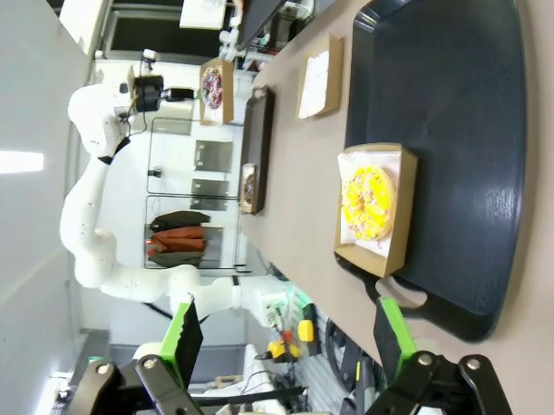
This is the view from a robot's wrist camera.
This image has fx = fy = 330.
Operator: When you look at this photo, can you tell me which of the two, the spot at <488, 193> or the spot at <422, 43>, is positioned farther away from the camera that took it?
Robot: The spot at <422, 43>
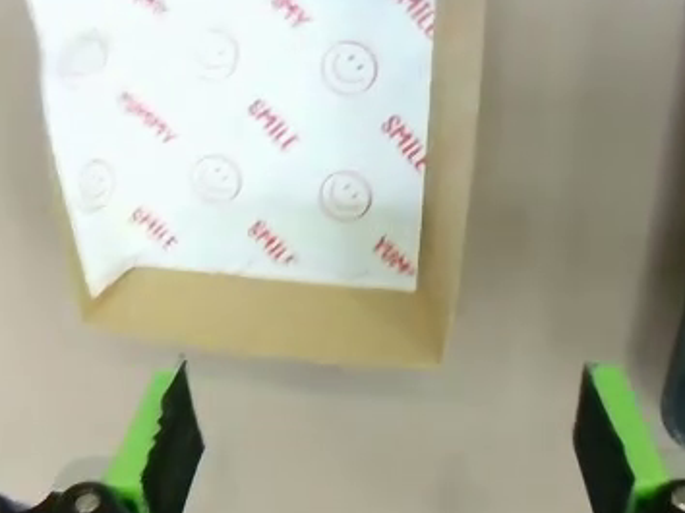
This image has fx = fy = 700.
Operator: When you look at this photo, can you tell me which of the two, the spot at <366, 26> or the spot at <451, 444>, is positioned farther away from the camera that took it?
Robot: The spot at <451, 444>
